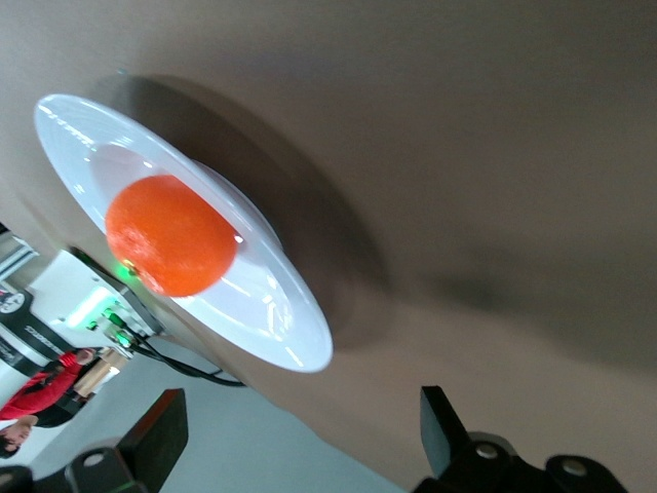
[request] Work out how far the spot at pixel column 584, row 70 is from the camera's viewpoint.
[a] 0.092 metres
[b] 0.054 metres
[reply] [a]
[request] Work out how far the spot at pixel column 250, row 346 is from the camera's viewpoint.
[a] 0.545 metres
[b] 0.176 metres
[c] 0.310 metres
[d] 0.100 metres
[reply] [c]
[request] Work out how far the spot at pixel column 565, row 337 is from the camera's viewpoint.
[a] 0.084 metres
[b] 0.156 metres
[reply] [b]
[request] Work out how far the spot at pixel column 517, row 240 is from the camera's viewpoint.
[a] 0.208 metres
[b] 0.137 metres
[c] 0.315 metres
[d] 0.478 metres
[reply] [b]
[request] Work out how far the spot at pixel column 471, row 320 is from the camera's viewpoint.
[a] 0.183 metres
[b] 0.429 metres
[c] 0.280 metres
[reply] [a]
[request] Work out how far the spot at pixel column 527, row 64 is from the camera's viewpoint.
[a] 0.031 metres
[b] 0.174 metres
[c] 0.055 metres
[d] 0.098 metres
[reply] [d]
